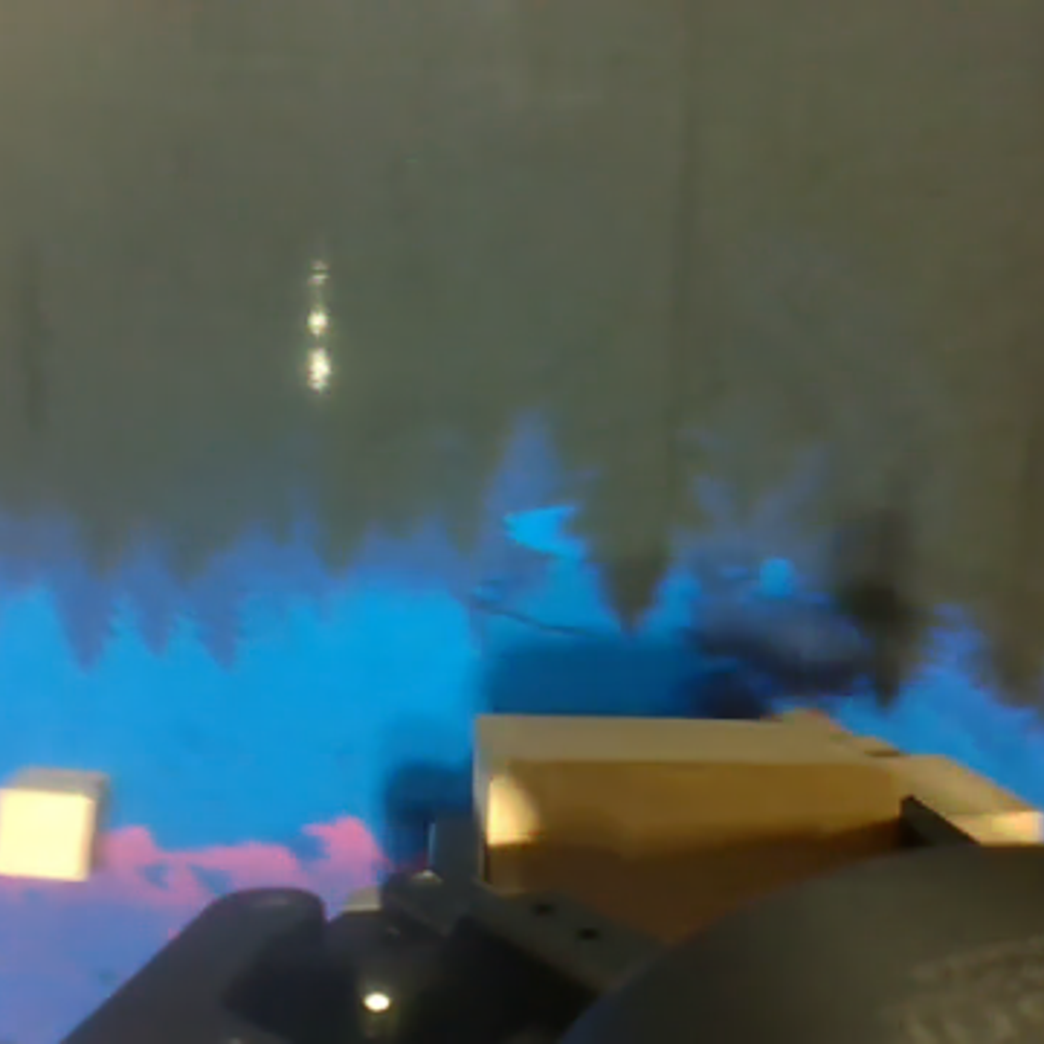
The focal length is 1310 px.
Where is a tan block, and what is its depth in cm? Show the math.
Location: (50, 798)
Opposite edges: (41, 876), (51, 769)
Apparent size = sqrt((51 - 41)^2 + (876 - 769)^2) = 107 px
Actual size: about 3.5 cm
Depth = focal length * actual size / apparent size = 1310 * 3.5 / 107 = 42.9 cm
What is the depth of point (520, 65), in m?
0.46
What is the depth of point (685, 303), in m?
0.47
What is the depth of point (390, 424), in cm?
46.6
